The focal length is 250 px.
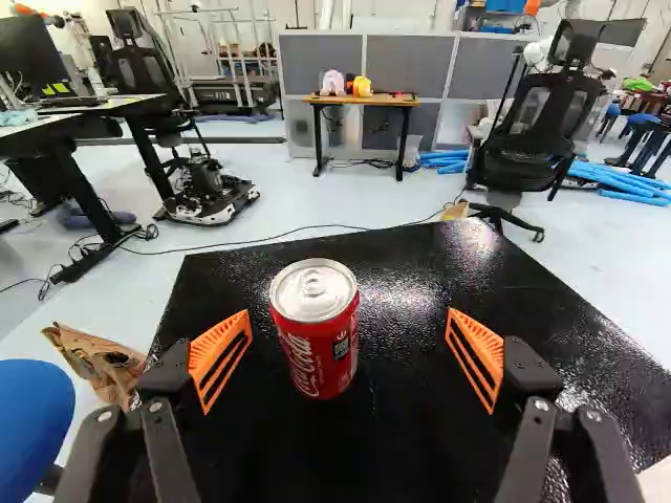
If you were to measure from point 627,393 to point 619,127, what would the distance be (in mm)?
7390

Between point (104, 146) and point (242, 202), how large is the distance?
10.839 feet

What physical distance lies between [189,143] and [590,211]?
183.36 inches

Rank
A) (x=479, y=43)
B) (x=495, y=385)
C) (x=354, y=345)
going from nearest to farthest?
(x=495, y=385) → (x=354, y=345) → (x=479, y=43)

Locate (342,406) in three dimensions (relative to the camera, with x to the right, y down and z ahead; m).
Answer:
(-0.003, 0.116, 0.202)

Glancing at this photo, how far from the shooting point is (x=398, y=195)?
2325mm

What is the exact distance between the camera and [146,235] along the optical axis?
174.3 cm

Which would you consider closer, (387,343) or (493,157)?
(387,343)

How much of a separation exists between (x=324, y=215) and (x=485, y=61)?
2.17 m

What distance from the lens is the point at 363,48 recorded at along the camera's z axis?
2325mm

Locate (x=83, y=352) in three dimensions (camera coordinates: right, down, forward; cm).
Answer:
(-83.0, 28.3, 76.5)

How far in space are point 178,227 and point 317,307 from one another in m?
2.12

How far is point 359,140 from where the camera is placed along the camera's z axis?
2.84 m

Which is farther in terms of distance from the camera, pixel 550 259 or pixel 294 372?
pixel 550 259

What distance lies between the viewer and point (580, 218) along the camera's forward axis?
2.05 metres

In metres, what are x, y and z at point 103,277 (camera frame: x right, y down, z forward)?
(-1.422, 0.082, 1.437)

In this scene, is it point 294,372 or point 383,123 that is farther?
point 383,123

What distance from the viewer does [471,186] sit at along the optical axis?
2386mm

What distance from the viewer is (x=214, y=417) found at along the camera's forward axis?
196mm

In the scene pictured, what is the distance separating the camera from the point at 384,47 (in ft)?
7.57

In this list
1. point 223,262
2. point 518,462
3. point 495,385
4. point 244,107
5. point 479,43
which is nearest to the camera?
point 518,462

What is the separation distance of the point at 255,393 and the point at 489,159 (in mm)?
1842

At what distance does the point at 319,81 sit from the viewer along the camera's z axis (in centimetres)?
252.0
